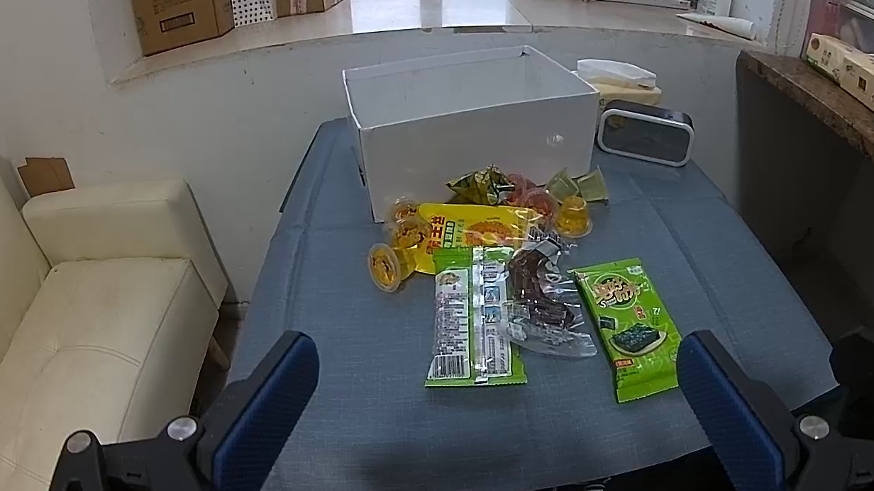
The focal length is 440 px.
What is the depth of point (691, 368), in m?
0.100
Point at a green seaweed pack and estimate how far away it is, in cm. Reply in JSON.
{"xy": [627, 327], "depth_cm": 35.3}
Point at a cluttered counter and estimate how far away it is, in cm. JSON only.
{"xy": [845, 110], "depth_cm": 56.8}
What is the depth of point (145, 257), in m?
0.744
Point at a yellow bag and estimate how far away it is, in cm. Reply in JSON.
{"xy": [475, 239], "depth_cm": 42.9}
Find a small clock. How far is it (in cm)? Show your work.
Position in the image: (644, 136)
Endpoints: (640, 159), (651, 105)
Size in the image = sqrt((651 - 640)**2 + (159 - 105)**2) = 55 px
Actual size ~ 7.8 cm
Distance from the camera = focal length * actual size / size in the image = 440 * 7.8 / 55 = 62.4 cm
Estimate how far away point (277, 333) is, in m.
0.351
